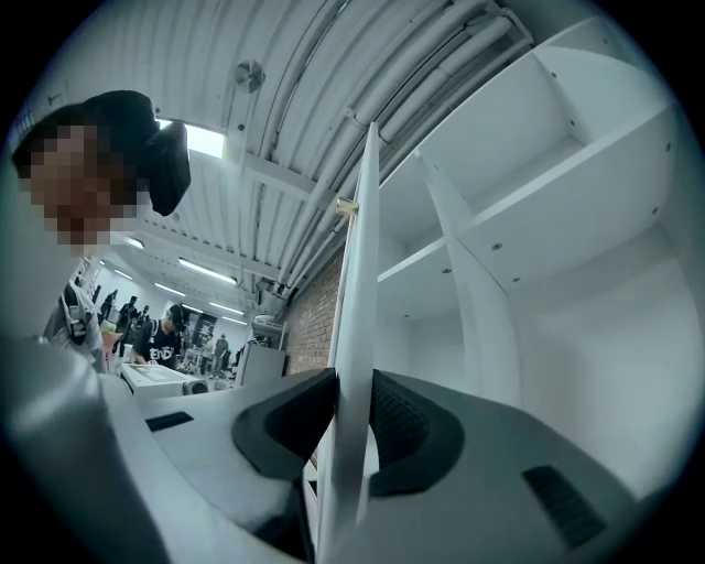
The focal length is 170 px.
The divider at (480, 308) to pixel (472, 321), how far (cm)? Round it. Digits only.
3
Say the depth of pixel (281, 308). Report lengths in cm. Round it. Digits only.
384
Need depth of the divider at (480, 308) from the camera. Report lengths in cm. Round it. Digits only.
16
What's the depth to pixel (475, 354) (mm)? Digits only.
124
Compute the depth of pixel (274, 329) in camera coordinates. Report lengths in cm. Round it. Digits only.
274
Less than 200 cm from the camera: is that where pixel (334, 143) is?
yes
